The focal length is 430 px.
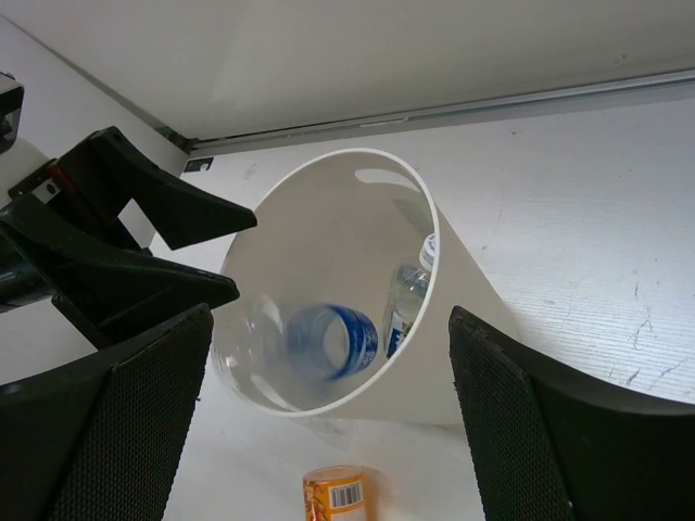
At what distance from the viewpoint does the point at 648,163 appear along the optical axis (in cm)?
42.3

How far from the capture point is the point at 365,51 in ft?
1.885

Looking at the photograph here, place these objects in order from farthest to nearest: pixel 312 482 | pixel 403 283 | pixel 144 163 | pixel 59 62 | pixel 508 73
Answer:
pixel 59 62 > pixel 508 73 > pixel 312 482 > pixel 403 283 > pixel 144 163

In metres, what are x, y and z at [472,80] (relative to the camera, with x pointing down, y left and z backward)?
(-0.248, -0.167, -0.564)

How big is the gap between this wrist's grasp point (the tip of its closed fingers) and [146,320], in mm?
157

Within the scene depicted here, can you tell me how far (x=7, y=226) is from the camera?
0.670 ft

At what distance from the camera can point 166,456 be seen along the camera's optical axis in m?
0.113

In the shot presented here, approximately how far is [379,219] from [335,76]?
14.27 inches

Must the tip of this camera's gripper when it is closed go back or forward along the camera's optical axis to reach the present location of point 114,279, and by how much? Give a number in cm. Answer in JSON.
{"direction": "forward", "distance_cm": 8.8}

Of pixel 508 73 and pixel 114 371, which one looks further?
pixel 508 73

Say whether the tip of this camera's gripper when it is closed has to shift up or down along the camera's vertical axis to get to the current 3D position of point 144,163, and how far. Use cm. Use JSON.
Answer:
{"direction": "up", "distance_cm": 9.2}

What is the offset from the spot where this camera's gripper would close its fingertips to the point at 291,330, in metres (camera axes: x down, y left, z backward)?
(0.040, 0.044, -0.228)

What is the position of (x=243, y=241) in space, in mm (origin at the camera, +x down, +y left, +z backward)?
(-21, 87, -354)

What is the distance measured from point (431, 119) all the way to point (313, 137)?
0.239 meters

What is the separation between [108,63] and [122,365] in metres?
0.936

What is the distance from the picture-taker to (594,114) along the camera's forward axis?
0.475m

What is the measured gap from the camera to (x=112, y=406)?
87 millimetres

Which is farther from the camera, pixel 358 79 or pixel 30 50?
pixel 30 50

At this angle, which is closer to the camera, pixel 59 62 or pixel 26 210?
pixel 26 210

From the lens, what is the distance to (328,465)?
50.2 cm

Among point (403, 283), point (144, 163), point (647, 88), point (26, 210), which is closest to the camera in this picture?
point (26, 210)

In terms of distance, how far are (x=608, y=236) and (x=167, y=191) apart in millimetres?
407

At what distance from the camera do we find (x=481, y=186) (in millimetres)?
524

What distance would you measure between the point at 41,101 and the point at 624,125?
0.994 metres

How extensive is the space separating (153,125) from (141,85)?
163 mm

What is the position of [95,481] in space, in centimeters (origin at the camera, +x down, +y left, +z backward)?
(4.2, 4.9, -8.2)

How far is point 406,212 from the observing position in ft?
1.197
